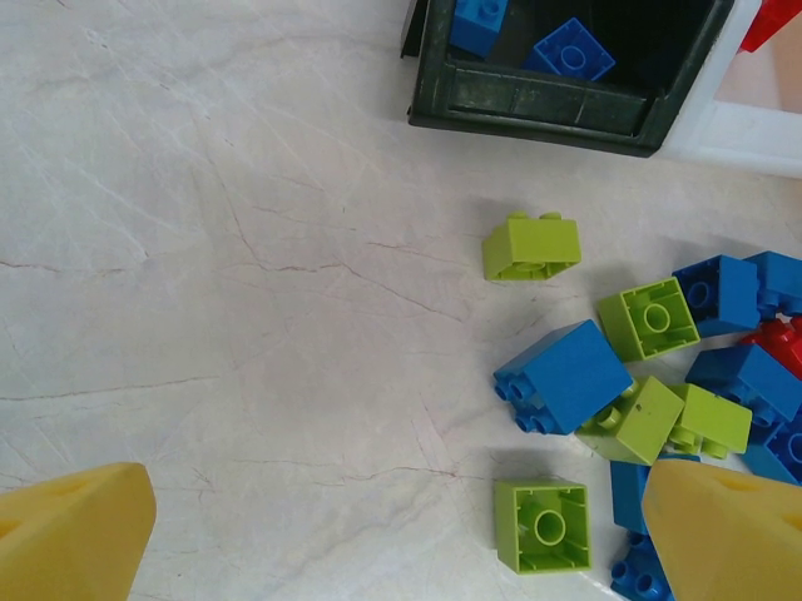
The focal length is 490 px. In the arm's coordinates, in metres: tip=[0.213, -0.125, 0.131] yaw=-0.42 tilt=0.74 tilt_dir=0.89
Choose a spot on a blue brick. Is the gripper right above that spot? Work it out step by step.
Blue brick: pixel (719, 287)
Where the gripper would land: (332, 456)
Offset right in the picture ≈ 0.168 m
Offset up in the picture ≈ 0.072 m
Picture right, in the arm's axes = (cos(yaw), sin(yaw)) = (cos(-0.42), sin(-0.42)) = (0.913, -0.408)
Picture up, in the arm's axes = (-sin(yaw), cos(yaw)) = (0.408, 0.913)
Move = offset right × picture right + offset up × picture up = 0.168 × (0.913, -0.408) + 0.072 × (0.408, 0.913) = (0.183, -0.003) m
Goal = tip + move = (0.213, -0.125) + (0.183, -0.003) = (0.396, -0.128) m
Length of the move = √(0.183² + (-0.003)²) = 0.183 m
Lined up (within 0.02 m)? 0.183 ≥ 0.02, so no
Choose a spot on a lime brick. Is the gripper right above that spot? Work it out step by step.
Lime brick: pixel (524, 249)
Where the gripper would land: (332, 456)
Offset right in the picture ≈ 0.074 m
Offset up in the picture ≈ 0.082 m
Picture right, in the arm's axes = (cos(yaw), sin(yaw)) = (cos(-0.42), sin(-0.42)) = (0.913, -0.408)
Picture up, in the arm's axes = (-sin(yaw), cos(yaw)) = (0.408, 0.913)
Move = offset right × picture right + offset up × picture up = 0.074 × (0.913, -0.408) + 0.082 × (0.408, 0.913) = (0.101, 0.045) m
Goal = tip + move = (0.213, -0.125) + (0.101, 0.045) = (0.314, -0.080) m
Length of the move = √(0.101² + 0.045²) = 0.111 m
Lined up (within 0.02 m)? 0.111 ≥ 0.02, so no
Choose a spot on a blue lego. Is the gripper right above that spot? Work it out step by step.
Blue lego: pixel (569, 374)
Where the gripper would land: (332, 456)
Offset right in the picture ≈ 0.090 m
Offset up in the picture ≈ 0.031 m
Picture right, in the arm's axes = (cos(yaw), sin(yaw)) = (cos(-0.42), sin(-0.42)) = (0.913, -0.408)
Picture up, in the arm's axes = (-sin(yaw), cos(yaw)) = (0.408, 0.913)
Move = offset right × picture right + offset up × picture up = 0.090 × (0.913, -0.408) + 0.031 × (0.408, 0.913) = (0.095, -0.008) m
Goal = tip + move = (0.213, -0.125) + (0.095, -0.008) = (0.308, -0.133) m
Length of the move = √(0.095² + (-0.008)²) = 0.095 m
Lined up (within 0.02 m)? 0.095 ≥ 0.02, so no
